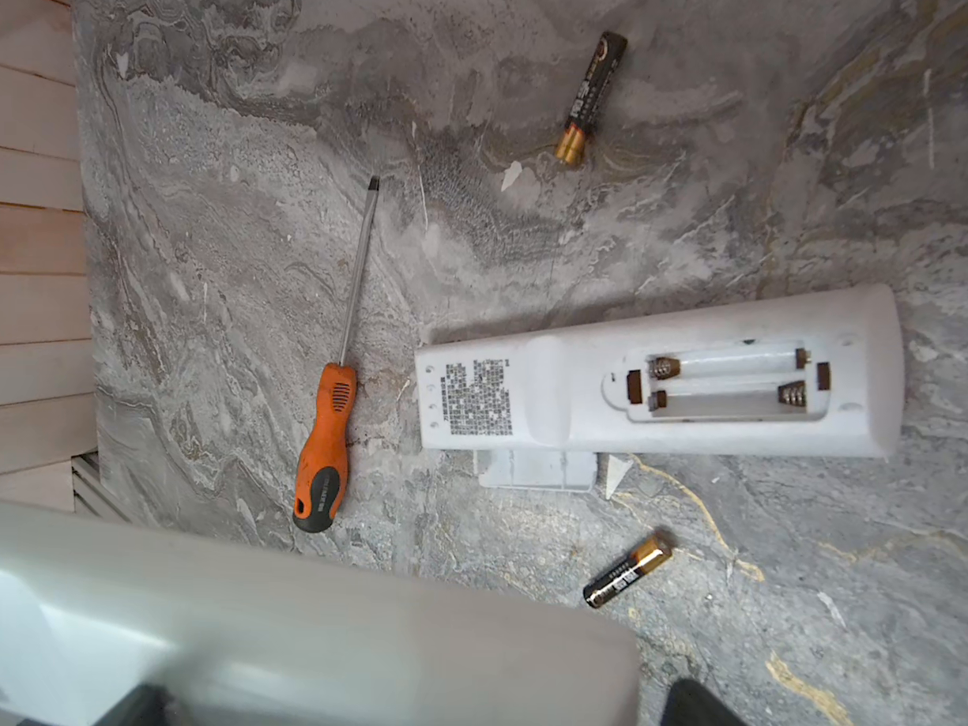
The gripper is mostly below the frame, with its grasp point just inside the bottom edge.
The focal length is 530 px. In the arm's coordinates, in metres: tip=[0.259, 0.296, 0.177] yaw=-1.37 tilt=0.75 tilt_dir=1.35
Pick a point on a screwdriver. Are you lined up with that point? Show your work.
Screwdriver: at (325, 445)
Going straight down, the gripper lands at: (405, 714)
Offset right in the picture ≈ -0.181 m
Offset up in the picture ≈ -0.009 m (measured in the arm's xy plane; from this camera angle, the point appears above the landing spot)
Picture right, in the arm's axes = (cos(yaw), sin(yaw)) = (cos(-1.37), sin(-1.37)) = (0.199, -0.980)
Picture up, in the arm's axes = (-sin(yaw), cos(yaw)) = (0.980, 0.199)
Move = offset right × picture right + offset up × picture up = -0.181 × (0.199, -0.980) + (-0.009) × (0.980, 0.199) = (-0.045, 0.176) m
New position = tip + move = (0.259, 0.296) + (-0.045, 0.176) = (0.214, 0.472) m
Length of the move = √((-0.045)² + 0.176²) = 0.182 m
Lined up (within 0.02 m)? 0.182 ≥ 0.02, so no
